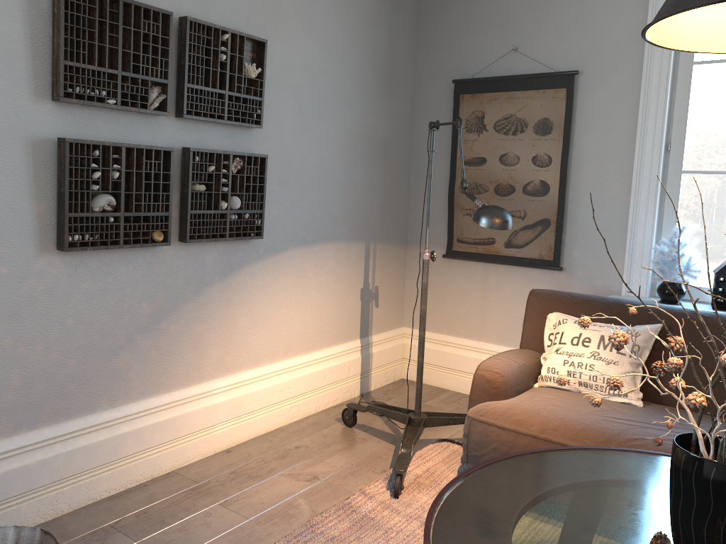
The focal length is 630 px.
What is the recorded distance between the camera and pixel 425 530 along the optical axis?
1.52 meters

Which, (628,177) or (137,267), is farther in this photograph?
(628,177)

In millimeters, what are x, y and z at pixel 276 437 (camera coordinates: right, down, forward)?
(-448, 882, 3268)

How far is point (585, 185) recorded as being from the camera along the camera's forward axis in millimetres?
3581

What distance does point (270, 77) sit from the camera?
3.13 metres

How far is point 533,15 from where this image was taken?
3.68m

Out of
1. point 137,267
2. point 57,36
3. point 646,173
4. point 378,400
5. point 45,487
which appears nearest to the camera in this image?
point 57,36

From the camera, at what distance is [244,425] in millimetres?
3187

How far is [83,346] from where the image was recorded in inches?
97.5

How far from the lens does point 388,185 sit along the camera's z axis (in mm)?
4060

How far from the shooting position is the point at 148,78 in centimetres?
251

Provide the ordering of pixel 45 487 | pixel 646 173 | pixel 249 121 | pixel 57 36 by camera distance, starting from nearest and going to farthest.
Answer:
pixel 57 36, pixel 45 487, pixel 249 121, pixel 646 173

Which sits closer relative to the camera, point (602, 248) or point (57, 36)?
point (57, 36)

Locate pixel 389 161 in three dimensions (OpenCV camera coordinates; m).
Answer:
(0.17, -0.69, 4.04)

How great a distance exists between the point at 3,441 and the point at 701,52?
8.24ft

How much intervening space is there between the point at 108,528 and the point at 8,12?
1.87 meters

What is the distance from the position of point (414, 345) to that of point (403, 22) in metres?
2.12

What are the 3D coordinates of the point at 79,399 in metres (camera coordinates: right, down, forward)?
(-1.12, 0.52, 2.49)

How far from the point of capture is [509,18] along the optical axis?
12.4 ft

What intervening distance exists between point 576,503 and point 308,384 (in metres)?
2.07

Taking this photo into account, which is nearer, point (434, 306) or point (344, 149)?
point (344, 149)

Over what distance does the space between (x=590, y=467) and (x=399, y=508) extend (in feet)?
2.98

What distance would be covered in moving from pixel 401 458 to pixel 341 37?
2.29m
